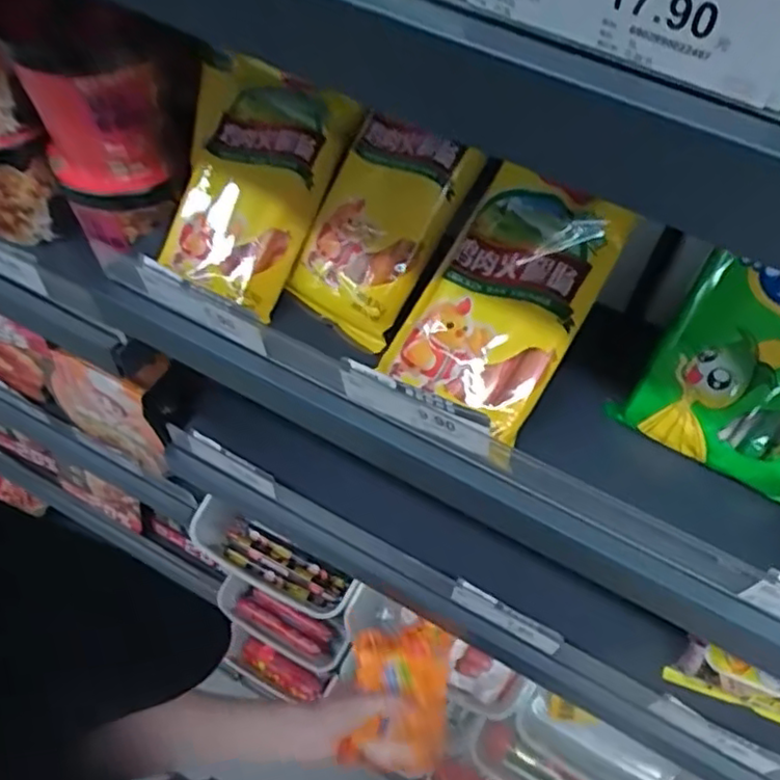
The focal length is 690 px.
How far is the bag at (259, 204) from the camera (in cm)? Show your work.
Edge pixels: (289, 75), (194, 284)
Real span ≈ 15.4 cm
Span in the image = √((289 − 194)² + (284 − 75)²) = 230 px
Distance = focal length × real span ÷ span in the image = 690 × 15.4 ÷ 230 = 46.2 cm
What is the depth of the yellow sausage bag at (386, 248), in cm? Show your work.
Edge pixels: (433, 133), (327, 324)
Real span ≈ 14.5 cm
Span in the image = √((433 − 327)² + (324 − 133)²) = 218 px
Distance = focal length × real span ÷ span in the image = 690 × 14.5 ÷ 218 = 45.9 cm
